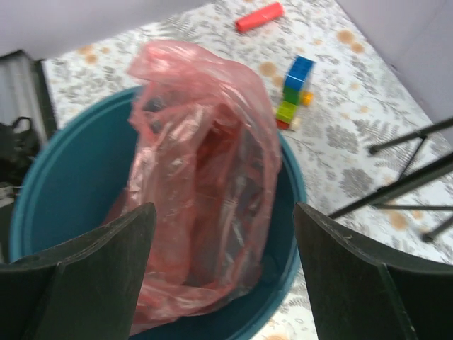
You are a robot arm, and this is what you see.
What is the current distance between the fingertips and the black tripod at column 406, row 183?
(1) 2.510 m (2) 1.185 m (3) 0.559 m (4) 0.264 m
4
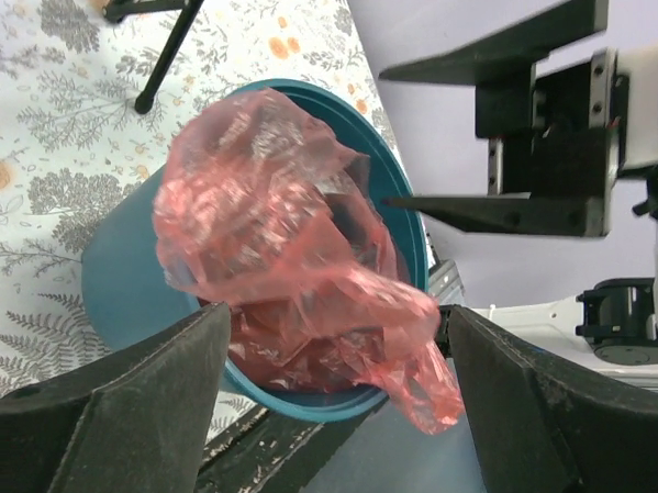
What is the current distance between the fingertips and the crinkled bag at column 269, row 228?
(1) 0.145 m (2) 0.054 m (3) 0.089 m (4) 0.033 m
3
